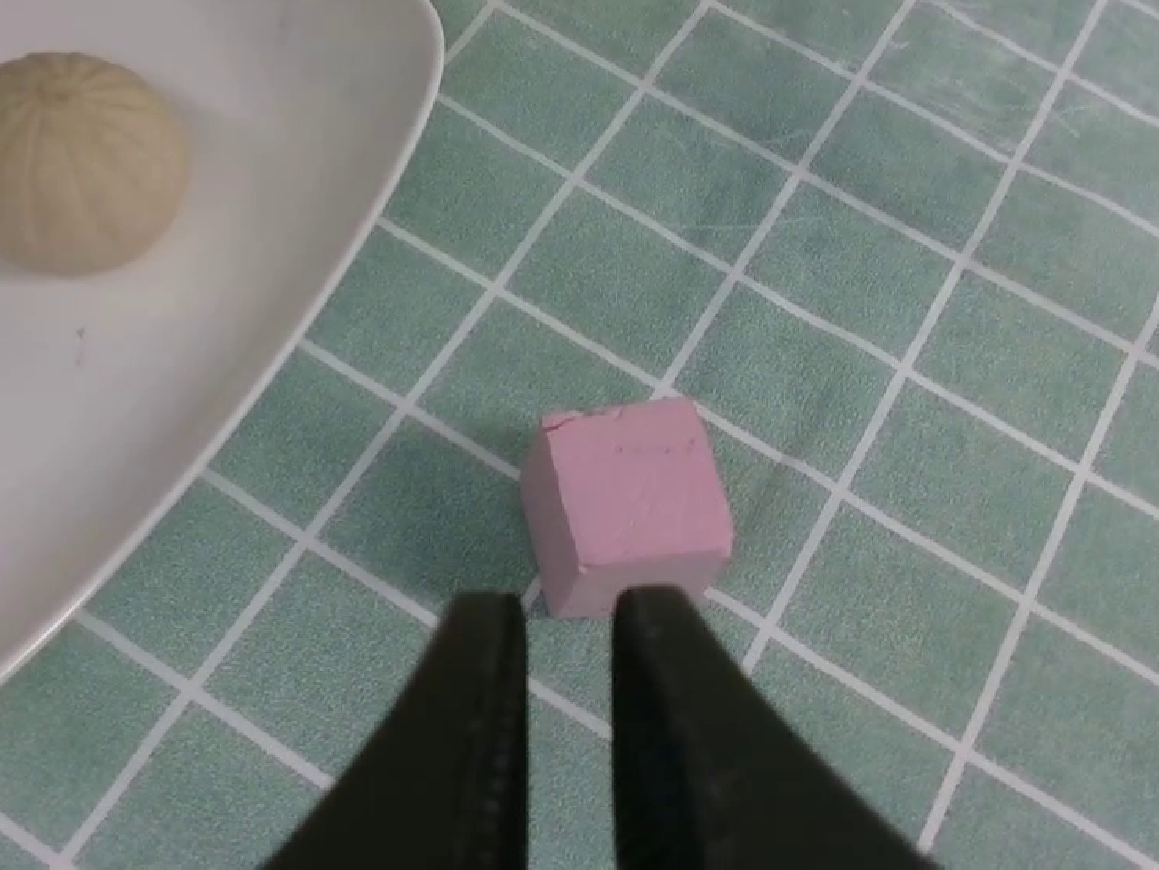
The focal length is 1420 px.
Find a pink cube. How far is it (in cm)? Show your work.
Location: (627, 500)
Endpoints: (526, 523), (725, 494)
Span in the image = √((725 − 526)² + (523 − 494)²) = 201 px
Physical span ≈ 4.2 cm
Depth = focal length × physical span / span in the image = 1420 × 4.2 / 201 = 29.7 cm
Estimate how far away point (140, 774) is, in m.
0.264
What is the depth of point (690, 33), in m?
0.371
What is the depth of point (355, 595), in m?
0.286
